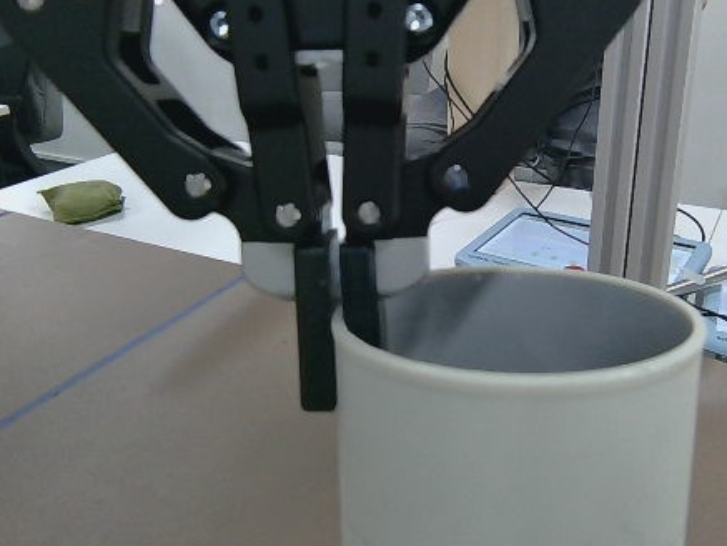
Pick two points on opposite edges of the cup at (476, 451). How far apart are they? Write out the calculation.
True span: about 7.5 cm
Edge pixels: (340, 451), (691, 451)
Span in pixels = 691 - 340 = 351 px
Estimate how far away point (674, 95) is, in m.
0.559
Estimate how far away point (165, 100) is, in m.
0.172
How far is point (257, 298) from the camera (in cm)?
77.1
